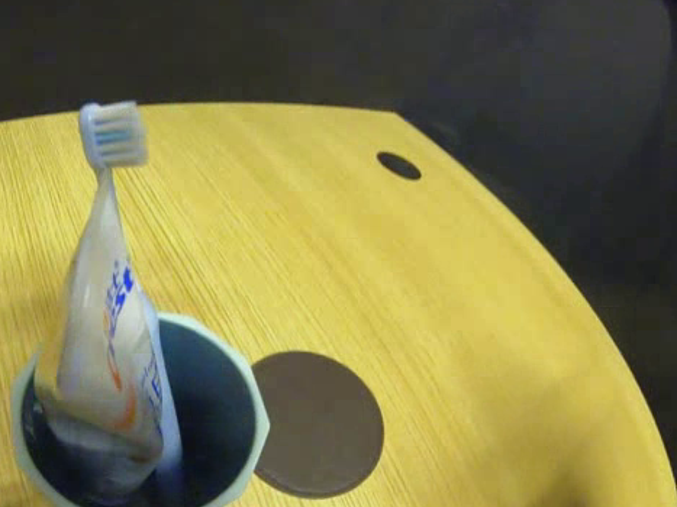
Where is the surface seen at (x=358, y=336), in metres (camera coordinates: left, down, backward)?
(-0.015, 0.064, -0.325)

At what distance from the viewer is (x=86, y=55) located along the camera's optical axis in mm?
325

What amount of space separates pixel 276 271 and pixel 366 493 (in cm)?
18.2

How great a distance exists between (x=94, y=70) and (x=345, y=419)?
0.37 metres

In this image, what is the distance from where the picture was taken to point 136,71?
37.4 cm

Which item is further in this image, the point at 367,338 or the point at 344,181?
the point at 344,181

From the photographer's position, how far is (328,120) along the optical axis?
0.58 meters

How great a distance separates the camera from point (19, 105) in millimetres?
323

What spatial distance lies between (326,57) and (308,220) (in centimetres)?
23.5

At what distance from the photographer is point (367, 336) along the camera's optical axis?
329 millimetres

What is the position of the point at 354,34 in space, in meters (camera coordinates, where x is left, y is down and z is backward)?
(-0.049, -0.276, -0.474)

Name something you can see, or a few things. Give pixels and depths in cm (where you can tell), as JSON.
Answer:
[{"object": "white toothpaste tube", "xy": [105, 349]}, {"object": "pale cup", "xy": [65, 501]}, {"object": "dark round coaster", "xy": [318, 422], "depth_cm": 25.5}]

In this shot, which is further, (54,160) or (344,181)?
(344,181)

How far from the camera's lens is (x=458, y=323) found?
39.3 centimetres

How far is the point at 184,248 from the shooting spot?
1.043 feet

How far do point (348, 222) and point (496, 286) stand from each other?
0.570 ft

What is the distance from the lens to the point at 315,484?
0.23 metres

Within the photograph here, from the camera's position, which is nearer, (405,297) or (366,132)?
(405,297)
